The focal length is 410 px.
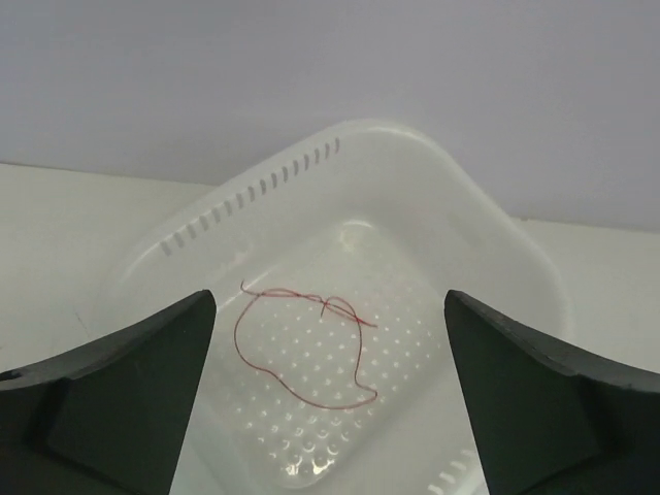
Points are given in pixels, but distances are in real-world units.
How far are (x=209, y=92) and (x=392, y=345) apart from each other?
322 mm

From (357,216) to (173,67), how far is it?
0.827ft

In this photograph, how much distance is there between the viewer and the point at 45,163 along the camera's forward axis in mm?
489

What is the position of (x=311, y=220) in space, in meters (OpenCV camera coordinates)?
(-0.010, -0.039, 0.462)

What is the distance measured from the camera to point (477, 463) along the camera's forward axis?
0.286 m

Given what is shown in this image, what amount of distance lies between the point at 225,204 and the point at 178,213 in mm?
38

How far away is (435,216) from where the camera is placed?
44.1 centimetres

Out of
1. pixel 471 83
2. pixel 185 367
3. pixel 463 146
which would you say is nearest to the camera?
pixel 185 367

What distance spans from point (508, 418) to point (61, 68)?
418 mm

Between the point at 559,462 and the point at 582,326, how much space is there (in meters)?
0.522

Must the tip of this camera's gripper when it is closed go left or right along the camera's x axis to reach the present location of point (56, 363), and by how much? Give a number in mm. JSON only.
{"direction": "left", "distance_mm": 54}

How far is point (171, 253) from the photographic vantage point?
1.087 feet

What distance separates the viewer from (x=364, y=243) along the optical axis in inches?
19.68

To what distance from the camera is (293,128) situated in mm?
411

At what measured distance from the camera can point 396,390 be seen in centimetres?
43.9

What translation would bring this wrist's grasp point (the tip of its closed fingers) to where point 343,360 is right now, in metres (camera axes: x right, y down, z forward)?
(0.027, 0.098, 0.294)

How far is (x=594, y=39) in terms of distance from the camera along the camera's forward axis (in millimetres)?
301

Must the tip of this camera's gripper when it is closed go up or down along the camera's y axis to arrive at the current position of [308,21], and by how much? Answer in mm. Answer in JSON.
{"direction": "up", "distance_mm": 190}

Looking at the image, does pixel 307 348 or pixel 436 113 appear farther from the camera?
pixel 307 348

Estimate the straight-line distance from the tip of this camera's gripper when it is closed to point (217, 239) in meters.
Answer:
0.236

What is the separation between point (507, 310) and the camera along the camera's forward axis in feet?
1.285

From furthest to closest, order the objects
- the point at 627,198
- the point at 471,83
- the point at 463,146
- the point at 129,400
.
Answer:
the point at 627,198 > the point at 463,146 > the point at 471,83 > the point at 129,400

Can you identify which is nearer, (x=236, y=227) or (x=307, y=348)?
(x=236, y=227)

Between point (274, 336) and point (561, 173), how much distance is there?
15.03 inches

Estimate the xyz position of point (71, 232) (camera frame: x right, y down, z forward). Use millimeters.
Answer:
(-285, -26, 470)

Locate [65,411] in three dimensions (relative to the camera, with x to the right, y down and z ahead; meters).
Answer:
(-0.044, 0.027, 0.071)

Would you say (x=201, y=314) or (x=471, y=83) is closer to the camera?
(x=201, y=314)
